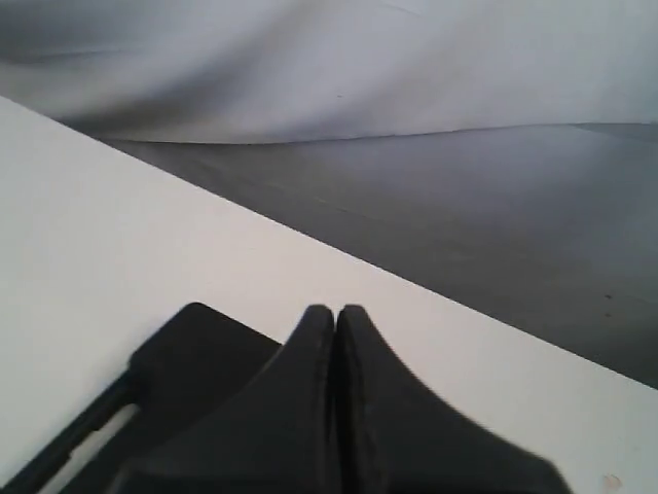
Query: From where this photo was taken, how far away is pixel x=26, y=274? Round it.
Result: It's roughly 0.53 m from the lens.
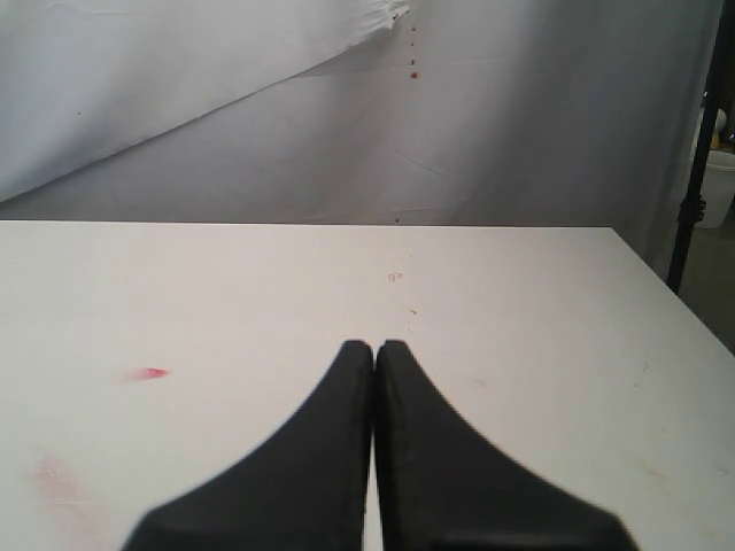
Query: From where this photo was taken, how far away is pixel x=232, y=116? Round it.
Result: It's roughly 0.94 m from the lens.
